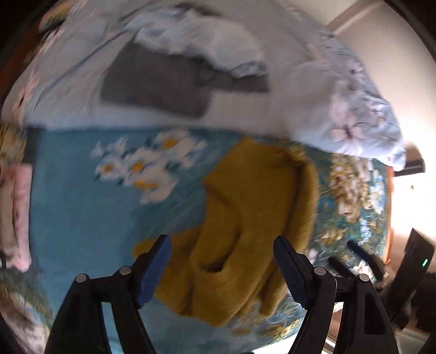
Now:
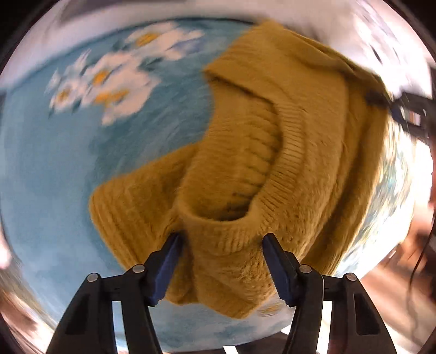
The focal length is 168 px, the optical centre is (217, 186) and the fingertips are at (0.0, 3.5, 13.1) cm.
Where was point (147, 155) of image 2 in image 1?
[168, 228]
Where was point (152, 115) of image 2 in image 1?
[173, 204]
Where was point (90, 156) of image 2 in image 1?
[131, 220]
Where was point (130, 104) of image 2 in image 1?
[159, 194]
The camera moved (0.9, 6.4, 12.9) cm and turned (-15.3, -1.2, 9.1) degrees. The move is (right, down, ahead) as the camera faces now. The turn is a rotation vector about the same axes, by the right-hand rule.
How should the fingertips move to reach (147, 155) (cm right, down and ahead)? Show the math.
Match in image 1: (168, 228)
Lens distortion: too large to triangulate
Depth by eye ≈ 19.4 cm
Right of the camera ≈ -8.9 cm
Down from the camera ≈ -3.9 cm
From the fingertips = (right, down, depth) - fingertips = (-8.9, -3.9, 19.4) - (0.0, 3.5, 13.1) = (-8.9, -7.4, 6.3) cm
Between the fingers? no
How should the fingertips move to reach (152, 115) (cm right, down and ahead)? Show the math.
Match in image 1: (173, 204)
Lens distortion: too large to triangulate
Depth by eye ≈ 19.1 cm
Right of the camera ≈ -8.4 cm
Down from the camera ≈ -9.1 cm
From the fingertips = (right, down, depth) - fingertips = (-8.4, -9.1, 19.1) - (0.0, 3.5, 13.1) = (-8.4, -12.6, 6.0) cm
Between the fingers? no
